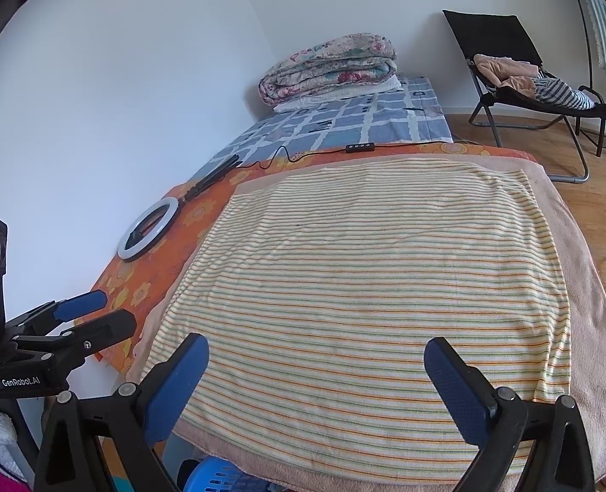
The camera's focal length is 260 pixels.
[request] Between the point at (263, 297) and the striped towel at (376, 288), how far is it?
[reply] About 14.5 cm
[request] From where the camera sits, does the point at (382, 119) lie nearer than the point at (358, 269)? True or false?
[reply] False
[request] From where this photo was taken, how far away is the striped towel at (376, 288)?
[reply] About 28.6 cm
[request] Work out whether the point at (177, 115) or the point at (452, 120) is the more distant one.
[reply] The point at (452, 120)
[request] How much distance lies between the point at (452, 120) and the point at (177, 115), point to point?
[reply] About 157.3 cm
